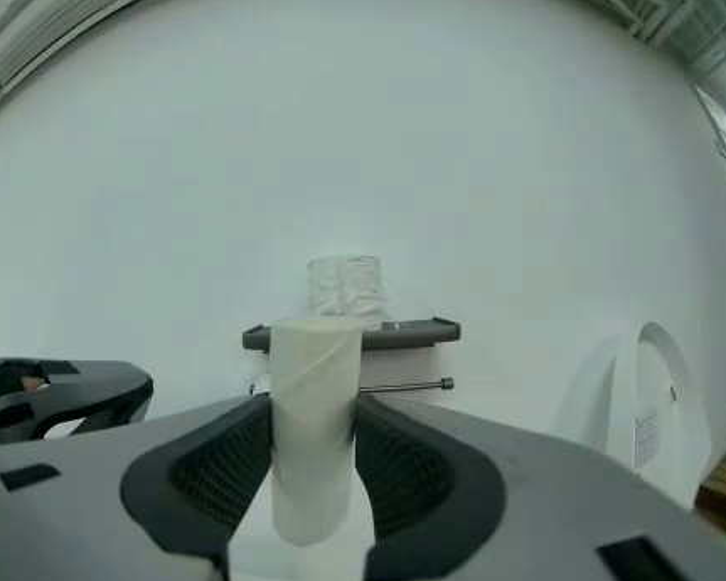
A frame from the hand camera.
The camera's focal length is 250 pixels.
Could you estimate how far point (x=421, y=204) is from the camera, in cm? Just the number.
45.6

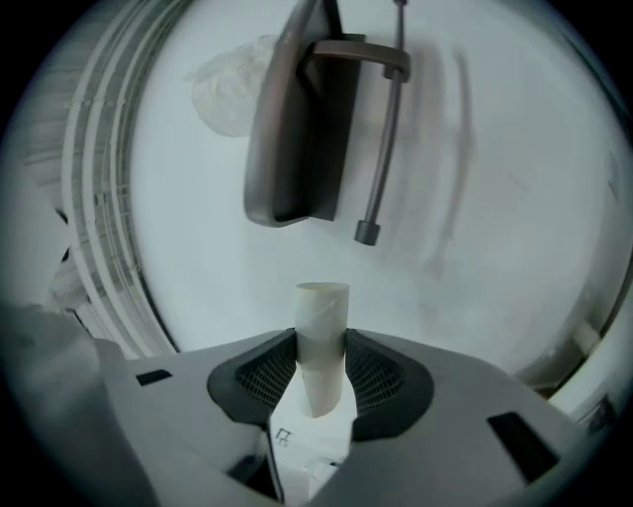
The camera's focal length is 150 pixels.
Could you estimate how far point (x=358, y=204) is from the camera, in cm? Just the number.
15.9

